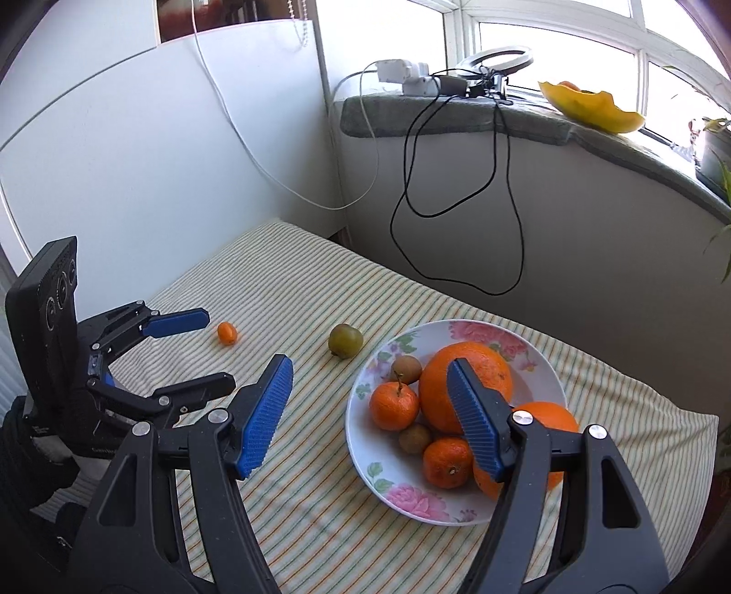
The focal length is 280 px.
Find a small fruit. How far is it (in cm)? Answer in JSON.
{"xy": [343, 341], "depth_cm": 26.0}
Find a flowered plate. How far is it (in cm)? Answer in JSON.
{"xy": [392, 473], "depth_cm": 16.9}
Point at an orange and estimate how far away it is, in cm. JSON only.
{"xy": [447, 456], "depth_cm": 15.6}
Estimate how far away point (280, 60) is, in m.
0.370
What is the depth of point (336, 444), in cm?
20.9
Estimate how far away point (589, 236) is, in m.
0.312
